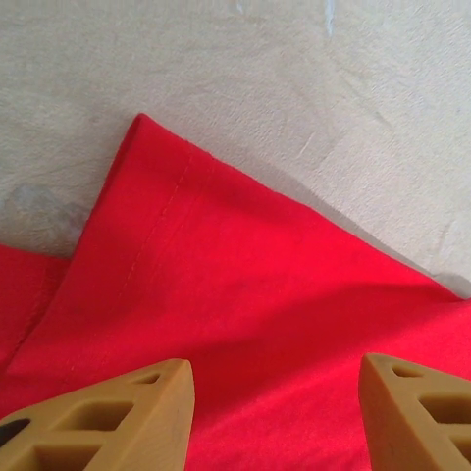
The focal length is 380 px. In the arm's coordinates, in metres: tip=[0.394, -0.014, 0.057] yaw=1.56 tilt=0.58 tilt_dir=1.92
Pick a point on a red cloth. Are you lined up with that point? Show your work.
Red cloth: at (198, 265)
Where the gripper would land: (219, 318)
Gap right in the picture ≈ -0.006 m
Gap up in the picture ≈ 0.019 m
Picture right, in the arm's axes = (cos(yaw), sin(yaw)) = (cos(1.56), sin(1.56)) = (0.011, 1.000)
Picture up, in the arm's axes = (-sin(yaw), cos(yaw)) = (-1.000, 0.011)
Move = gap right × picture right + gap up × picture up = -0.006 × (0.011, 1.000) + 0.019 × (-1.000, 0.011) = (-0.019, -0.006) m
Goal = tip + move = (0.394, -0.014) + (-0.019, -0.006) = (0.375, -0.020) m
Length of the move = √((-0.019)² + (-0.006)²) = 0.01992 m
Lined up (within 0.02 m)? 0.01992 < 0.02, so yes
